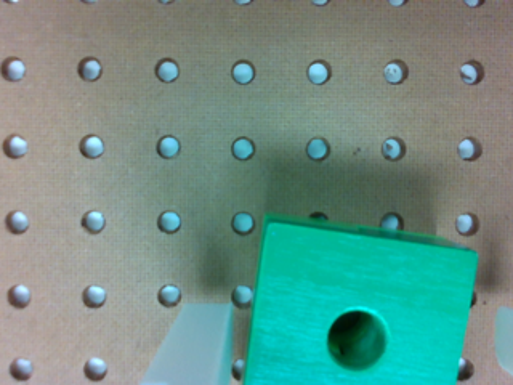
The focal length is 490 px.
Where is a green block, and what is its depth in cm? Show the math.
Pixel: (358, 305)
Edge pixels: (254, 298), (465, 326)
Size in pixels = √((465 − 254)² + (326 − 298)²) = 213 px
Actual size ≈ 5.9 cm
Distance from the camera = focal length × actual size / size in pixels = 490 × 5.9 / 213 = 13.6 cm
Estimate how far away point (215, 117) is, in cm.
16.4
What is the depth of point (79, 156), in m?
0.17
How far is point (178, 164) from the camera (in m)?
0.17
